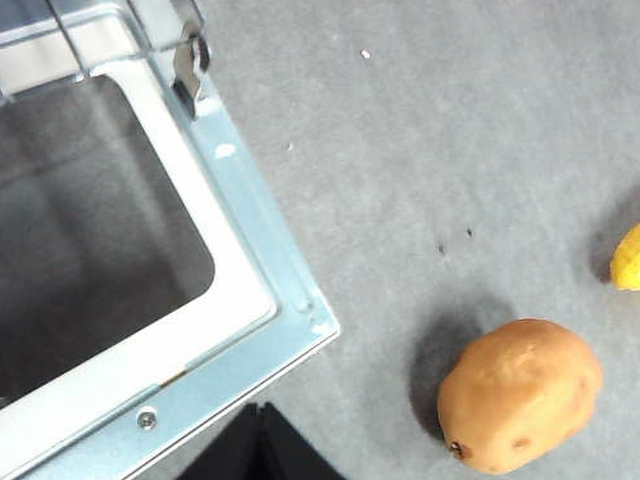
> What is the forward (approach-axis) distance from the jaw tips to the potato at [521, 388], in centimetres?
13.4 cm
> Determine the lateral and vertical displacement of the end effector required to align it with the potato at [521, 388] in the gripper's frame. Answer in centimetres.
right: 12.0 cm, down: 5.9 cm
